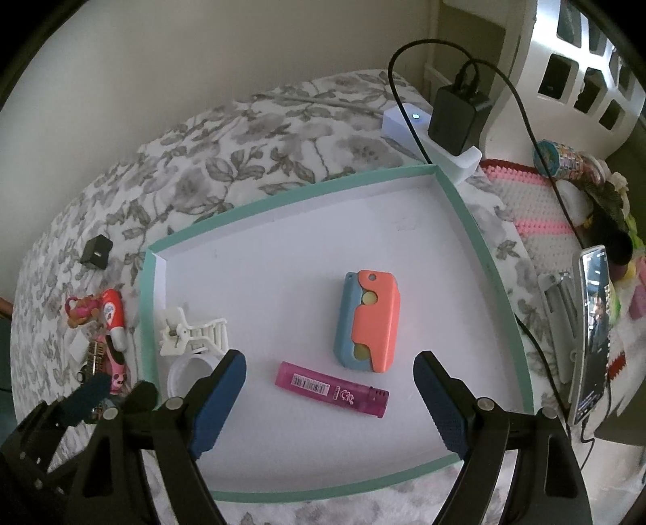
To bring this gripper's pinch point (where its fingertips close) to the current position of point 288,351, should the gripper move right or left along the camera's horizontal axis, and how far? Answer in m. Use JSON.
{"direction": "left", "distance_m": 0.031}

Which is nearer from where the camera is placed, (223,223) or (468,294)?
(468,294)

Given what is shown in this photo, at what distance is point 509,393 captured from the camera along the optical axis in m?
0.150

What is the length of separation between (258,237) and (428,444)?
22.6 cm

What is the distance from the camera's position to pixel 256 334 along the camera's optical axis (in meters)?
0.190

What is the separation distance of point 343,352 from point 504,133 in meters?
0.310

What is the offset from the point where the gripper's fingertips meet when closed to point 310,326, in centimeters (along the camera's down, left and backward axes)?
(-0.4, 1.4, -5.9)

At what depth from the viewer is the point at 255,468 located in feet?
0.506

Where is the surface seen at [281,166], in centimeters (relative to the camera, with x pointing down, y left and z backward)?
(-13.0, 5.1, -24.9)

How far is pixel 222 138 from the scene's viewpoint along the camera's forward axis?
28.4cm

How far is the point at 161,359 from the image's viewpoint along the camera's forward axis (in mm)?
184

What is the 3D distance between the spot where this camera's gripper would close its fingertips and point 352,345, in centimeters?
3.5

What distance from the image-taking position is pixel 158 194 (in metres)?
0.254

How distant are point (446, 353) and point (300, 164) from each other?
0.762 ft

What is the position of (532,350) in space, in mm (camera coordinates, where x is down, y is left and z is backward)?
(59, -184, -161)

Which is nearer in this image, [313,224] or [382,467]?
[382,467]

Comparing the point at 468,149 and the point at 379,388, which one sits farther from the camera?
the point at 468,149

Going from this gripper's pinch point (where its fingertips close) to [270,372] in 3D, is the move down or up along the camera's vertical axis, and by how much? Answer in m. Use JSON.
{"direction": "down", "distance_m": 0.031}

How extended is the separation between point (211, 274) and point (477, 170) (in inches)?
12.06

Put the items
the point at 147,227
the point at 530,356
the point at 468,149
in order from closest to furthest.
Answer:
the point at 530,356
the point at 468,149
the point at 147,227

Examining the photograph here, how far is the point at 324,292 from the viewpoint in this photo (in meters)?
0.196

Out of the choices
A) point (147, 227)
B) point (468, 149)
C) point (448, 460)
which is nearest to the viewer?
point (448, 460)

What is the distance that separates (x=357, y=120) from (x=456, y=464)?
1.242ft

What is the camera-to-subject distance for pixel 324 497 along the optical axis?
0.400ft

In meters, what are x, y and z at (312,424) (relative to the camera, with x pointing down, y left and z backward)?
(0.104, 0.011, -0.164)

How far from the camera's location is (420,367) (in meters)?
0.097

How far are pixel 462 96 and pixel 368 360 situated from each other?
0.227 m
